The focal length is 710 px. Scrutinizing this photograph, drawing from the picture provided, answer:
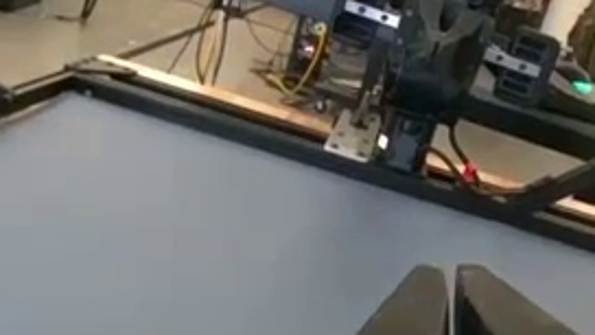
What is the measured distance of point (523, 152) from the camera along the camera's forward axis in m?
1.06

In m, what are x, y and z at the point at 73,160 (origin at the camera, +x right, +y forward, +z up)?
(-0.185, 0.620, 0.005)

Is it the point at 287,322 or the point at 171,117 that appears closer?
the point at 287,322

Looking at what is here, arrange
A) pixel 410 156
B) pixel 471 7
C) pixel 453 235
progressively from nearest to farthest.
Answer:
pixel 471 7, pixel 453 235, pixel 410 156

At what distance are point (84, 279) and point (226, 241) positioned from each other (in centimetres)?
12.0

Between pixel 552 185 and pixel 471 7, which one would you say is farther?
pixel 552 185

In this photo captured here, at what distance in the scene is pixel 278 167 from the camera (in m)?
0.73

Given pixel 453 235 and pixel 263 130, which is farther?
pixel 263 130

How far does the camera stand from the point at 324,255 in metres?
0.57

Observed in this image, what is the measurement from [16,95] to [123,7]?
451.4cm

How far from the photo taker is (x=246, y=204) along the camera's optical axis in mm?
625

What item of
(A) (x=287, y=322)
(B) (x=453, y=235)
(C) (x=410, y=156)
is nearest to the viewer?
(A) (x=287, y=322)

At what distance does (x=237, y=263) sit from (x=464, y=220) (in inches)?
11.67

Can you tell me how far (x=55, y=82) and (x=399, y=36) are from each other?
37.0 cm

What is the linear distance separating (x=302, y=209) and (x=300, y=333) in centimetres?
20.1

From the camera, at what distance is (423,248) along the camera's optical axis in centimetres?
63.3

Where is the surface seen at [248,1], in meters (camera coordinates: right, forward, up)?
(-0.084, 1.290, 0.297)

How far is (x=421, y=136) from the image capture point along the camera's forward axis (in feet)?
2.45

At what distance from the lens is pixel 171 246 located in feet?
1.73

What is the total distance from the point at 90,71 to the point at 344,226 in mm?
360

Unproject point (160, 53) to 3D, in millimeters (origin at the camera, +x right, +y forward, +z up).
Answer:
(-705, 3855, 599)

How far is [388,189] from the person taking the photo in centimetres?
74.8

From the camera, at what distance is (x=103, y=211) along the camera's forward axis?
54.9cm
